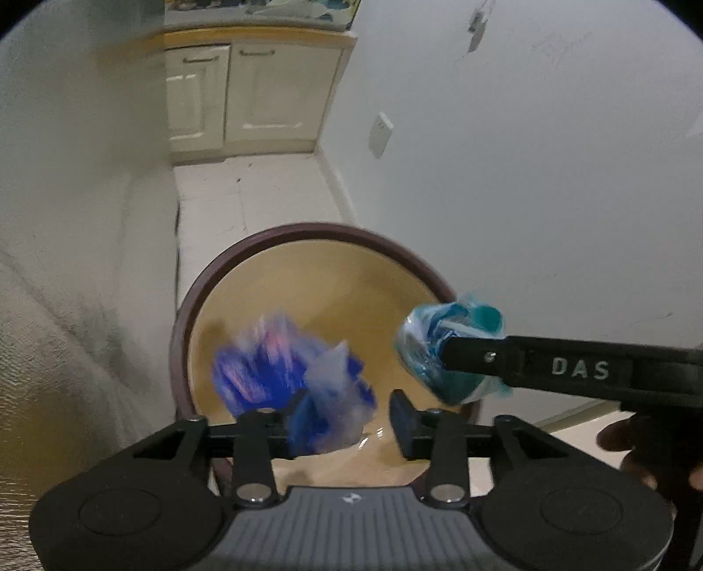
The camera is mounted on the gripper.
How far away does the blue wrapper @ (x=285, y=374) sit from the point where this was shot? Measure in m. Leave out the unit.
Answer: 0.152
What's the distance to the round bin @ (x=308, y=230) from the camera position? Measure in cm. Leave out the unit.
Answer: 28.4
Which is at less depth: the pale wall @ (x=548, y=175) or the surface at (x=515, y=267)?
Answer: pale wall @ (x=548, y=175)
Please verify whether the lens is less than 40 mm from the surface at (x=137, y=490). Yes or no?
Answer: no
